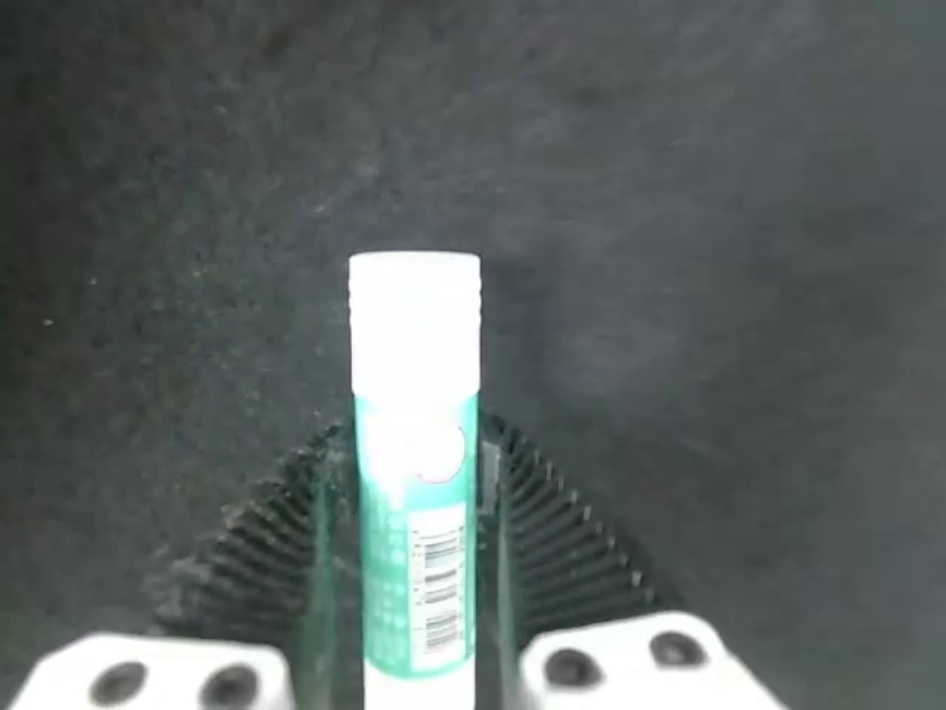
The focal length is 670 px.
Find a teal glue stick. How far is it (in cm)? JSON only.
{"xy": [416, 299], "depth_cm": 11.7}
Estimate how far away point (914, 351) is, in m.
0.16
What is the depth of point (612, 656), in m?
0.08
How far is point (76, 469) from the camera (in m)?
0.15
